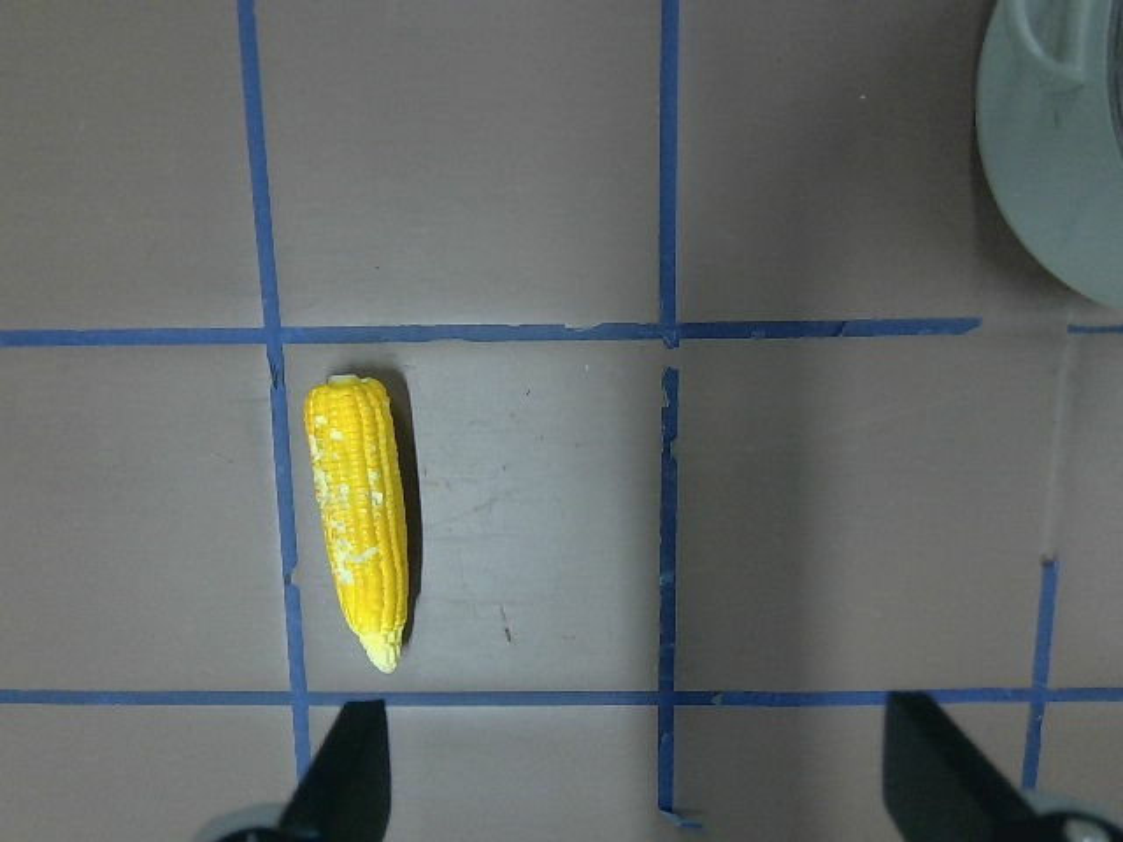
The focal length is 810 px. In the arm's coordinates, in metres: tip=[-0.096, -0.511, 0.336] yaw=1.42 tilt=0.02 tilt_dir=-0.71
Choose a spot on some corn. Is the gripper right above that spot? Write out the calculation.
Corn: at (348, 425)
Where the gripper would land: (597, 444)
Error right in the picture ≈ -0.139 m
Error up in the picture ≈ 0.020 m
Picture right, in the arm's axes = (cos(yaw), sin(yaw)) = (cos(1.42), sin(1.42)) = (0.150, 0.989)
Picture up, in the arm's axes = (-sin(yaw), cos(yaw)) = (-0.989, 0.150)
Move = error right × picture right + error up × picture up = -0.139 × (0.150, 0.989) + 0.020 × (-0.989, 0.150) = (-0.041, -0.134) m
Goal = tip + move = (-0.096, -0.511) + (-0.041, -0.134) = (-0.137, -0.645) m
Length of the move = √((-0.041)² + (-0.134)²) = 0.140 m
Lined up (within 0.02 m)? 0.140 ≥ 0.02, so no
